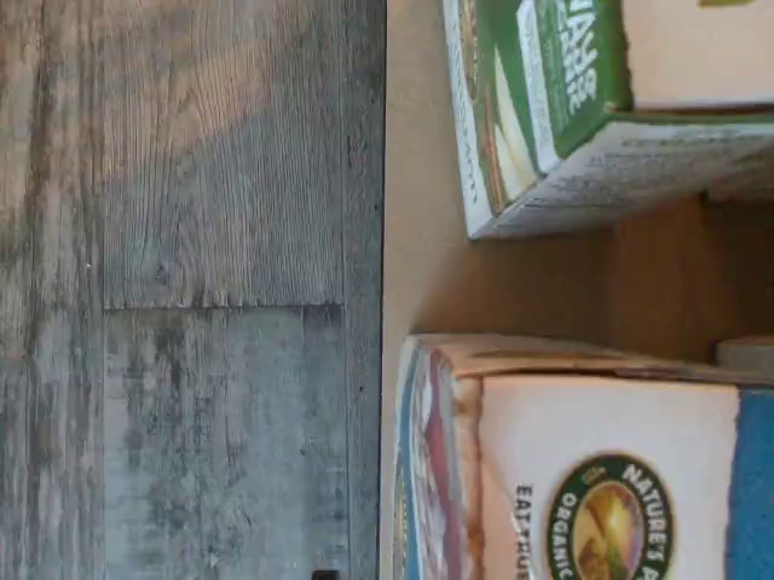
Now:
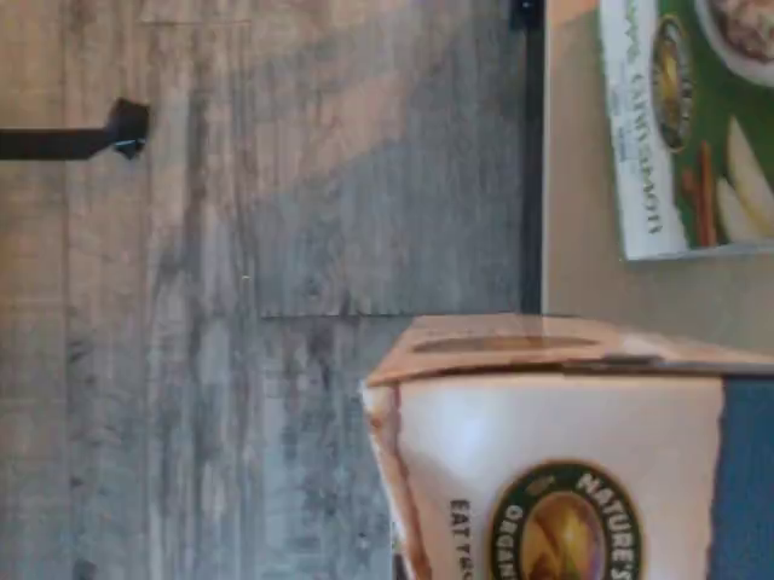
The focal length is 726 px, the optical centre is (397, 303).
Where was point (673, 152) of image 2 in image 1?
[473, 105]
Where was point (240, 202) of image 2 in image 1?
[84, 182]
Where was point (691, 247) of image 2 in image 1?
[492, 212]
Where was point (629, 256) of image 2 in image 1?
[470, 233]
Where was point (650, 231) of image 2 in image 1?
[473, 201]
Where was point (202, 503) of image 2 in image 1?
[38, 513]
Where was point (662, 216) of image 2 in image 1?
[476, 183]
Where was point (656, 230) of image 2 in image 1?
[475, 199]
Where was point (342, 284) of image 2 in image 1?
[195, 273]
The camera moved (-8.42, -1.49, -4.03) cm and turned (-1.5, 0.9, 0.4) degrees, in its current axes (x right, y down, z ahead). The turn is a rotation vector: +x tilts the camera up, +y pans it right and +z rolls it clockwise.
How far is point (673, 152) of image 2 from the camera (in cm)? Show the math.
Match in image 1: (473, 105)
Lens distortion: small
Without the rotation = (473, 105) rotated by (1.5, -0.9, -0.4) degrees = (461, 84)
Disparity in x = 461 - 673 = -212 px
Pixels from centre = 461 - 397 = 64 px
Depth = (focal length * move right - pixels from centre * move ahead) / disparity = (726 * (-8.42) - 64 * (-4.03)) / (-212) = (-6112.92 - (-257.92)) / (-212) = -5855 / (-212) = 27.6 cm
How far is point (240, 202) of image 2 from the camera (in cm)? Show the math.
Match in image 1: (84, 182)
Lens distortion: small
Without the rotation = (84, 182) rotated by (1.5, -0.9, -0.4) degrees = (68, 164)
Disparity in x = 68 - 240 = -172 px
Pixels from centre = 68 - 397 = -329 px
Depth = (focal length * move right - pixels from centre * move ahead) / disparity = (726 * (-8.42) - (-329) * (-4.03)) / (-172) = (-6112.92 - 1325.87) / (-172) = -7438.79 / (-172) = 43.2 cm
